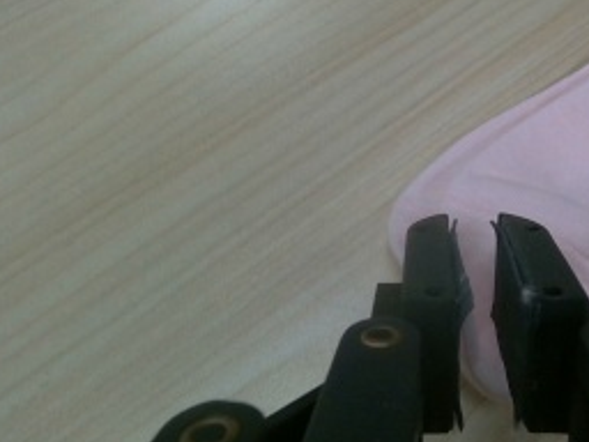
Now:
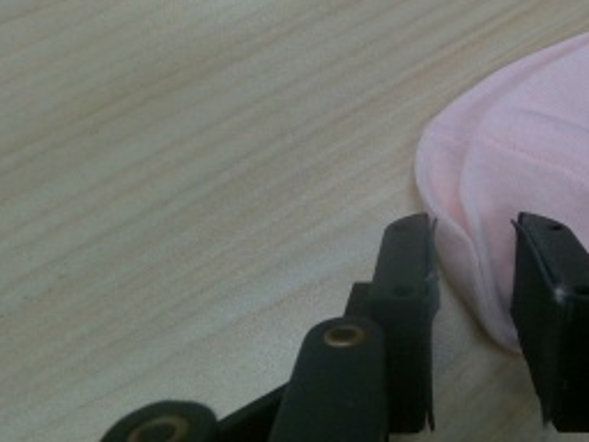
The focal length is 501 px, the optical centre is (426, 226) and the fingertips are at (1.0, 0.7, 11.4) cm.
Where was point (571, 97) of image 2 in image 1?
[526, 156]
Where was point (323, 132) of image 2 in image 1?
[299, 207]
